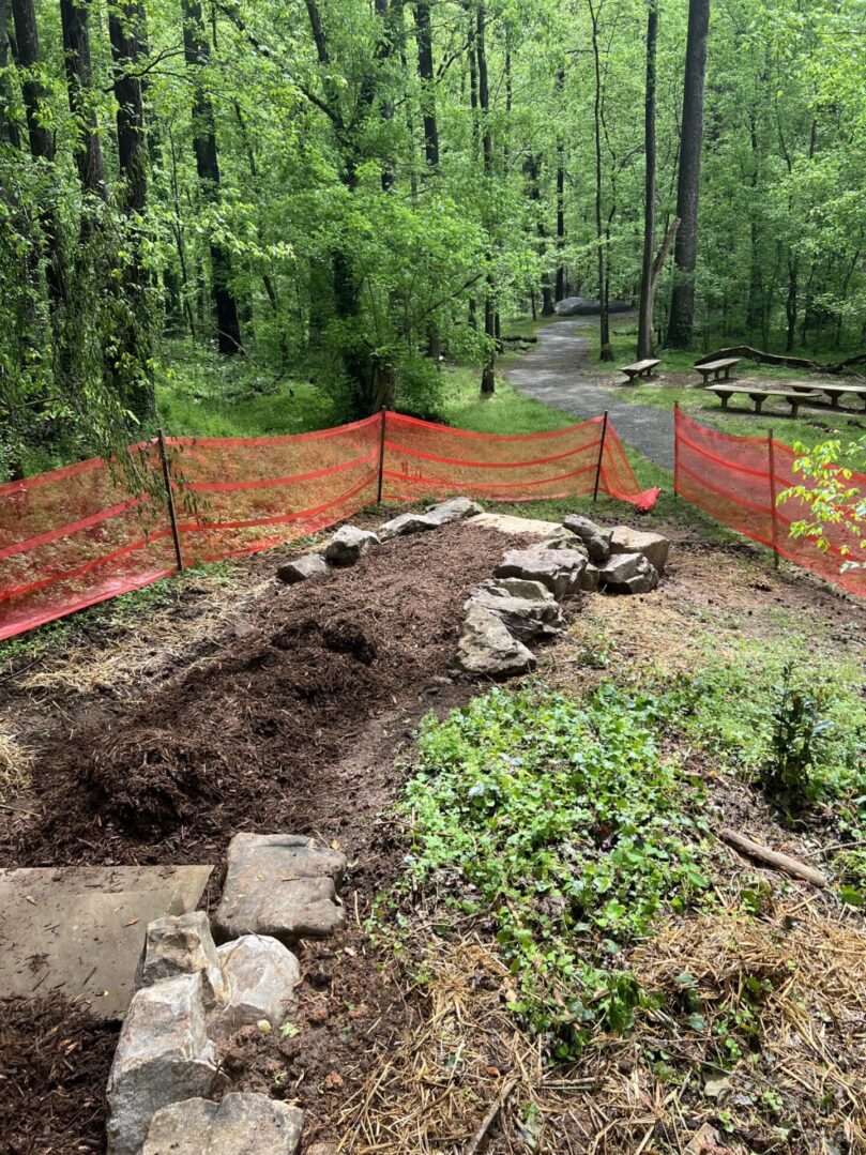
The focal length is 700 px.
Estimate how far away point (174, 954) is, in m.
2.340
